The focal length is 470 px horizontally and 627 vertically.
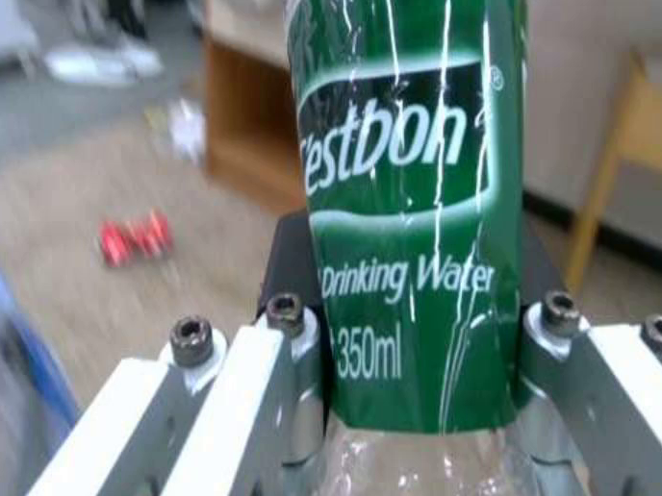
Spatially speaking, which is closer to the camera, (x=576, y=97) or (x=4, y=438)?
(x=4, y=438)

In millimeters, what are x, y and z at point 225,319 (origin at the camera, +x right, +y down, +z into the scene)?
(-188, 96, 857)

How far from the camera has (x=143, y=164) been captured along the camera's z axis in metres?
1.227

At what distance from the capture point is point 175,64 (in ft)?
5.870

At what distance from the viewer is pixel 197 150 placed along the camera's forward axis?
1262 millimetres

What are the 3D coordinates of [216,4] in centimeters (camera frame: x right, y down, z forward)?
(-24.5, -39.2, 99.5)

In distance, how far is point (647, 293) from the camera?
1080 mm

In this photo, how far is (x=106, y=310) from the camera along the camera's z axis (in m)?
0.844

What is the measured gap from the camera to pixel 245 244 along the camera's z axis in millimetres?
1027

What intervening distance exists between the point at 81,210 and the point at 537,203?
44.78 inches

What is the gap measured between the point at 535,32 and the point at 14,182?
1.283 metres

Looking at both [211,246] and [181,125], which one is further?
[181,125]

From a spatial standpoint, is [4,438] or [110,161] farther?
[110,161]

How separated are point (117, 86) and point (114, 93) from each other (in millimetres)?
66

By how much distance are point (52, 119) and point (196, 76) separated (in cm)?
53.4

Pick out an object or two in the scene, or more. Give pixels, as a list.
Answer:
- label (410,157)

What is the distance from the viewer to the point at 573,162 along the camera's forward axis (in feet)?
3.918

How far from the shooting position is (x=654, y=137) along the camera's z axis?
855mm
